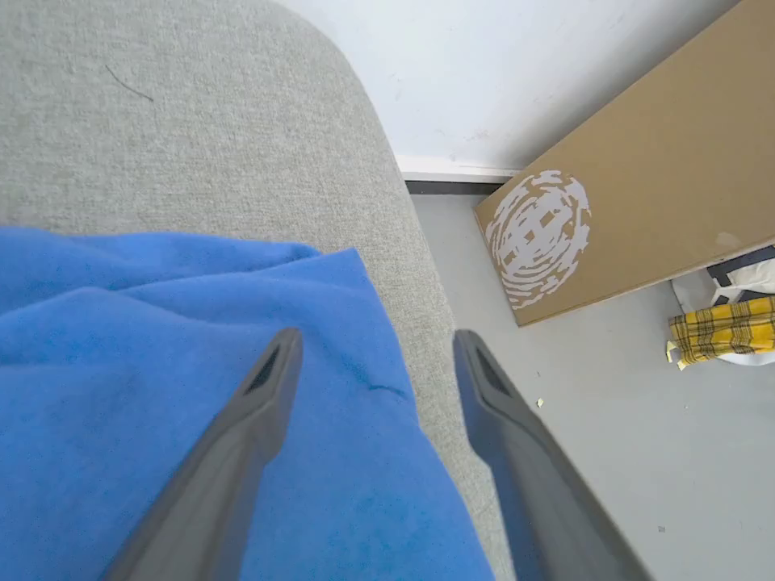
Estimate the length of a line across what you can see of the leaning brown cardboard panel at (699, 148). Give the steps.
Actual span ≈ 24.7 cm
Edges: (667, 58), (738, 254)
Apparent span = √((738 - 667)² + (254 - 58)²) = 208 px
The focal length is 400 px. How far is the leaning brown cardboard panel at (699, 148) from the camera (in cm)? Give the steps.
Depth = focal length × actual span / apparent span = 400 × 24.7 / 208 = 47.5 cm
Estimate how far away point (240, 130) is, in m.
0.163
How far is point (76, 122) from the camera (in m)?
0.130
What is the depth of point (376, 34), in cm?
37.3
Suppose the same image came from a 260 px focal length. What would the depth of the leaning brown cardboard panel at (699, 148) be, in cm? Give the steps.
Depth = focal length × actual span / apparent span = 260 × 24.7 / 208 = 30.9 cm
